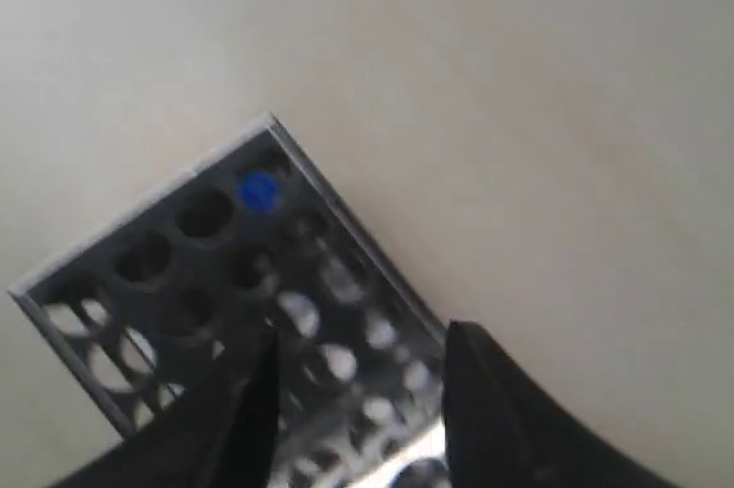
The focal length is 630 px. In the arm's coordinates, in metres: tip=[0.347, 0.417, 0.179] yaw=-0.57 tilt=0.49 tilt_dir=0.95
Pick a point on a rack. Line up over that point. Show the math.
Rack: at (350, 226)
Spot straight below the gripper: (351, 325)
Gap right in the image ≈ -0.001 m
Gap up in the image ≈ 0.036 m
Image right, in the arm's axes = (cos(yaw), sin(yaw)) = (cos(-0.57), sin(-0.57)) = (0.842, -0.540)
Image up, in the arm's axes = (-sin(yaw), cos(yaw)) = (0.540, 0.842)
Move = gap right × image right + gap up × image up = -0.001 × (0.842, -0.540) + 0.036 × (0.540, 0.842) = (0.019, 0.031) m
Goal = tip + move = (0.347, 0.417) + (0.019, 0.031) = (0.366, 0.448) m
Distance to move = √(0.019² + 0.031²) = 0.036 m
Lined up before moving (within 0.02 m)? 0.036 ≥ 0.02, so no
